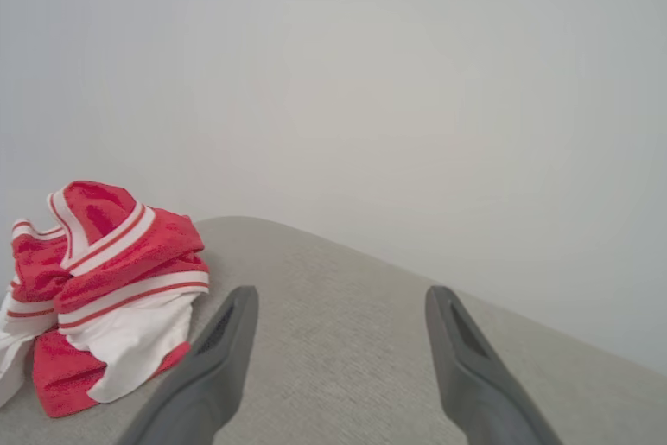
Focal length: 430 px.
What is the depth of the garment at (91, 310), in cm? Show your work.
True span ≈ 16.4 cm
Edges: (50, 417), (135, 197)
Span in pixels = √((135 − 50)² + (417 − 197)²) = 236 px
Depth = focal length × true span ÷ span in pixels = 430 × 16.4 ÷ 236 = 29.9 cm
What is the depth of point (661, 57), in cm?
36.5
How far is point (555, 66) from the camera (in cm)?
41.9
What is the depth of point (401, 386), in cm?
29.8
